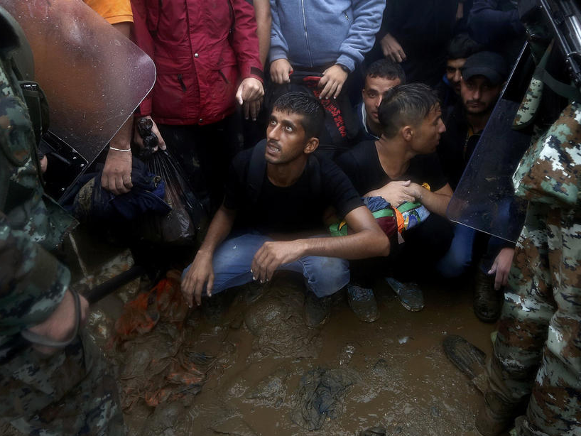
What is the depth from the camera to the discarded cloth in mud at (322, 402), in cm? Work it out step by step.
Edge pixels: (333, 368), (304, 428)
Real size parallel to the image plane ≈ 31.3 cm
Size in the image = √((333 - 304)² + (428 - 368)²) = 67 px
Focal length ≈ 450 px
Distance = focal length · real size / size in the image = 450 · 31.3 / 67 = 210.2 cm
